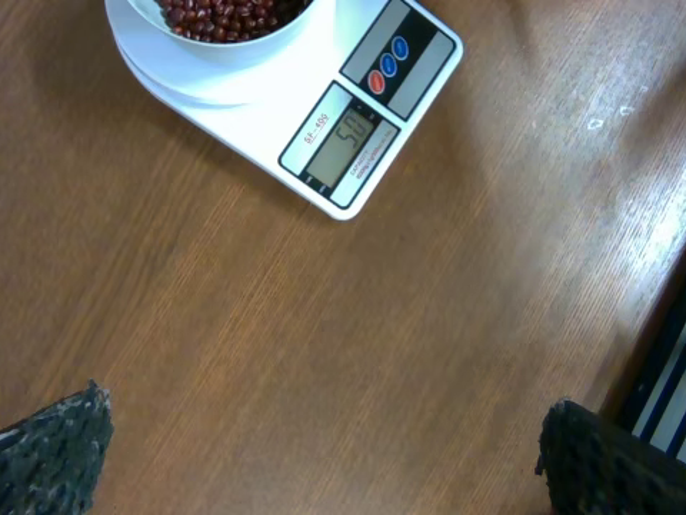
the white bowl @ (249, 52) depth estimate (mm):
250
range to the scale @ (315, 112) from gripper tips (mm):
246
sideways move to the white bowl (mm; positive means left):
46
Aim at the white bowl image vertical direction:
up
